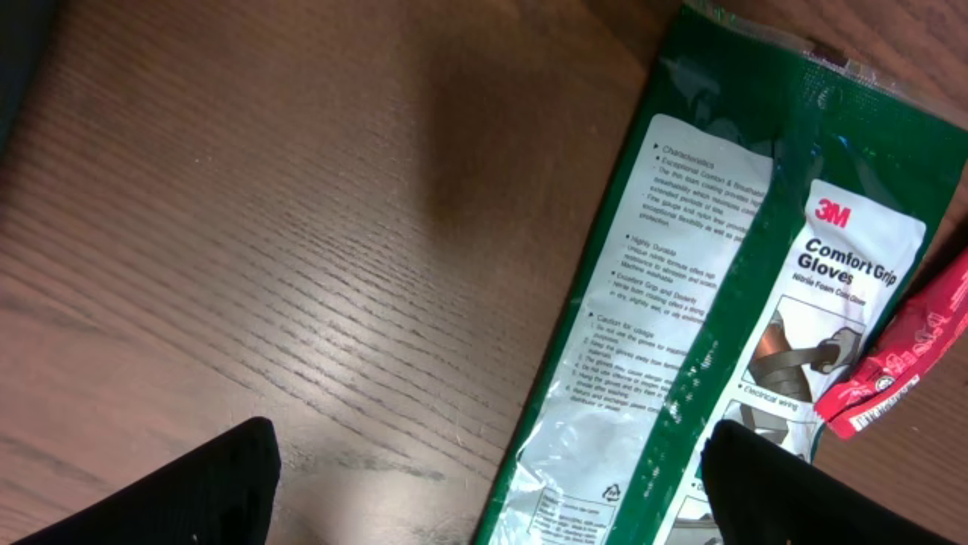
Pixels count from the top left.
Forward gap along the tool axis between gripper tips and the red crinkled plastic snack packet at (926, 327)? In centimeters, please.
10.1

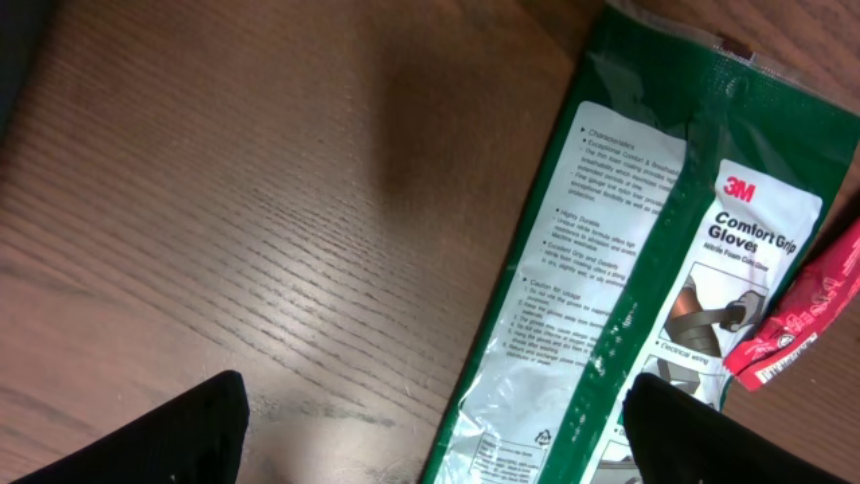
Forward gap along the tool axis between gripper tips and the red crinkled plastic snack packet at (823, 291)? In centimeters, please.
10.1

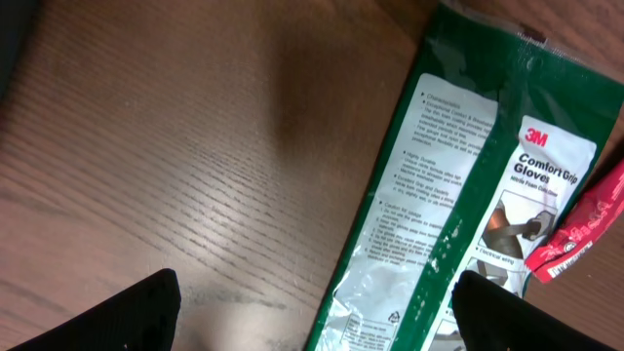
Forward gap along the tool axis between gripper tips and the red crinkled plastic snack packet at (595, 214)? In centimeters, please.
10.0

